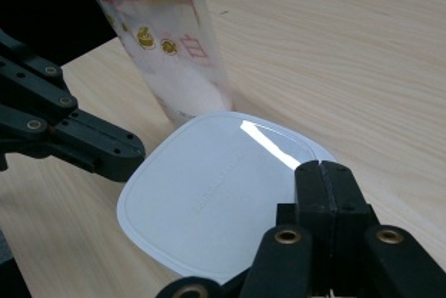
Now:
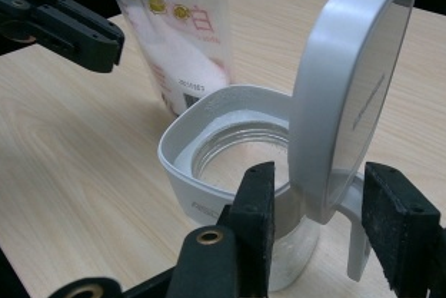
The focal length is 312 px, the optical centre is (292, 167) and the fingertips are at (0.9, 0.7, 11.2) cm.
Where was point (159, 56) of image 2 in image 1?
[158, 88]
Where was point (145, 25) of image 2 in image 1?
[139, 57]
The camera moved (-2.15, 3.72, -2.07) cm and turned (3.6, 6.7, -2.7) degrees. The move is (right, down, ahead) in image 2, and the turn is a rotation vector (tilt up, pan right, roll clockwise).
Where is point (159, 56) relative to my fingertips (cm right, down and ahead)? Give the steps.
In image 1: (158, 88)
Lens distortion: small
Without the rotation = (158, 88) rotated by (-3.6, -6.7, 2.7) degrees = (118, 97)
Disparity in x = 118 - 159 = -41 px
Pixels from centre = 118 - 292 = -174 px
Depth = (focal length * move right - pixels from centre * move ahead) / disparity = (312 * (-2.15) - (-174) * (-2.07)) / (-41) = (-670.8 - 360.18) / (-41) = -1030.98 / (-41) = 25.1 cm
Right of the camera = (x - centre x) * depth / focal length = (159 - 292) * 25.1 / 312 = -10.7 cm
Down from the camera = (y - centre y) * depth / focal length = (56 - 167) * 25.1 / 312 = -8.9 cm
Offset = (right, down, depth) - fingertips = (-10.7, -8.9, 25.1) - (0.9, 0.7, 11.2) = (-11.6, -9.6, 13.9) cm
Between the fingers? no
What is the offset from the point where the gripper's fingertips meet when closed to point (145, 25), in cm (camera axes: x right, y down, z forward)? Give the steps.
In image 1: (139, 57)
Lens distortion: small
Without the rotation = (139, 57) rotated by (-3.6, -6.7, 2.7) degrees = (100, 64)
Disparity in x = 100 - 145 = -45 px
Pixels from centre = 100 - 292 = -192 px
Depth = (focal length * move right - pixels from centre * move ahead) / disparity = (312 * (-2.15) - (-192) * (-2.07)) / (-45) = (-670.8 - 397.44) / (-45) = -1068.24 / (-45) = 23.7 cm
Right of the camera: about -11.4 cm
Down from the camera: about -10.9 cm
Offset = (right, down, depth) - fingertips = (-11.4, -10.9, 23.7) - (0.9, 0.7, 11.2) = (-12.3, -11.6, 12.5) cm
Between the fingers? no
